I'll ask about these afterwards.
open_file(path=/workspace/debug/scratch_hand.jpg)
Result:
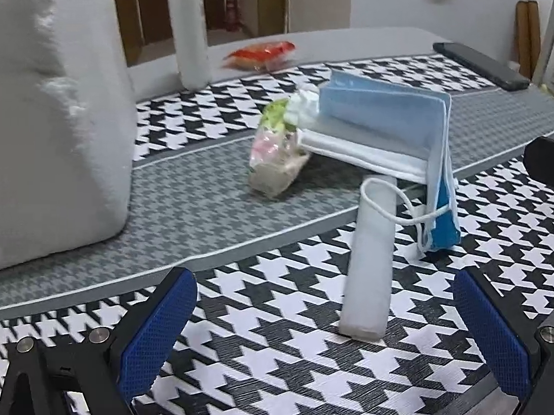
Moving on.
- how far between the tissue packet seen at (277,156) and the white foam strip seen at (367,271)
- Approx. 88 mm.
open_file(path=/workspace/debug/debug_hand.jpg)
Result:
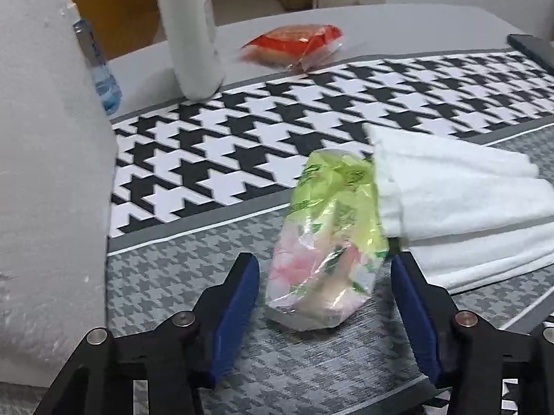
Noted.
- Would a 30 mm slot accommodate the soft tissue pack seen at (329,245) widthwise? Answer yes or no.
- No.
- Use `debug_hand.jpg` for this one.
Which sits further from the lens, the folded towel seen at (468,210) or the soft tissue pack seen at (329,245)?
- The folded towel.
